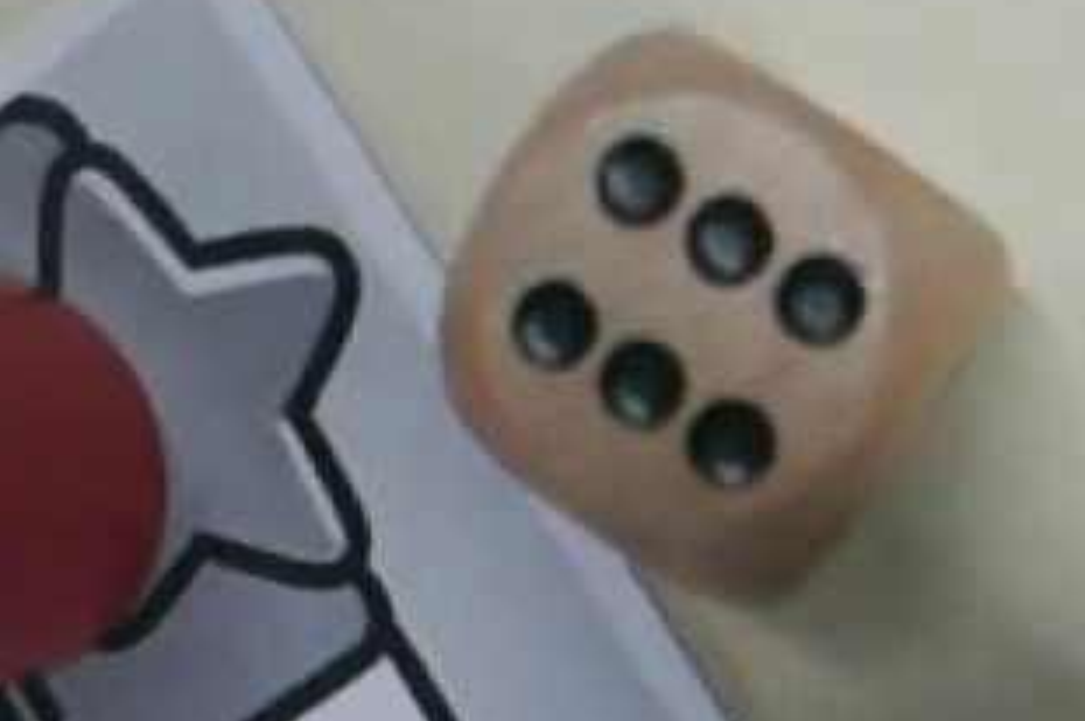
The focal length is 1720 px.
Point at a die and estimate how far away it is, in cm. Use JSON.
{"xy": [708, 306], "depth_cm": 10.3}
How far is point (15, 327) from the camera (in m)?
0.131
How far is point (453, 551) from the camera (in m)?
0.138
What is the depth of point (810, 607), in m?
0.134
